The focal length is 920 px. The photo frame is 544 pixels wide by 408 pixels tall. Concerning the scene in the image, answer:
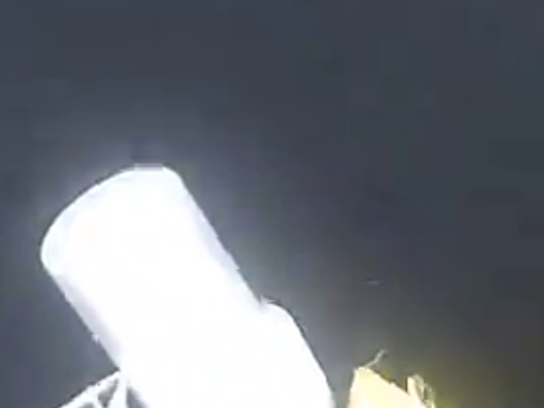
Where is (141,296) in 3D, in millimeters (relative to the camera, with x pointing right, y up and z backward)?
(-17, -12, -122)

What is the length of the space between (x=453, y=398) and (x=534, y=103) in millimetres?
155

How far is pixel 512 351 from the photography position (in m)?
0.37

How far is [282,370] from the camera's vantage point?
123mm

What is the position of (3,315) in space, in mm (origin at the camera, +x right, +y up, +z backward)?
(-106, -44, -365)

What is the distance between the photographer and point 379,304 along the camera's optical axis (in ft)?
1.24

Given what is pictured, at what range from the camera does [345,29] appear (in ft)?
1.50

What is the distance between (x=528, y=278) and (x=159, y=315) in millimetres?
292

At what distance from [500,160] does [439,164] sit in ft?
0.09

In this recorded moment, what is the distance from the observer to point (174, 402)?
12.3 centimetres

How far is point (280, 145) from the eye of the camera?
0.42 metres

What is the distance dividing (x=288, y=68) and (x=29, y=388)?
0.19 m

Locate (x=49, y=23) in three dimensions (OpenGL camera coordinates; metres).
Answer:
(-0.106, 0.085, -0.448)

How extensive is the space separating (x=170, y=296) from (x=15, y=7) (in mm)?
364

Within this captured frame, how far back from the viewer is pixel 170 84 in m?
0.43

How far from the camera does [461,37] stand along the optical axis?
456 millimetres

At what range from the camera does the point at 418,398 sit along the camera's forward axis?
0.35m

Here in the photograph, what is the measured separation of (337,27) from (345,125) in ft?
0.19
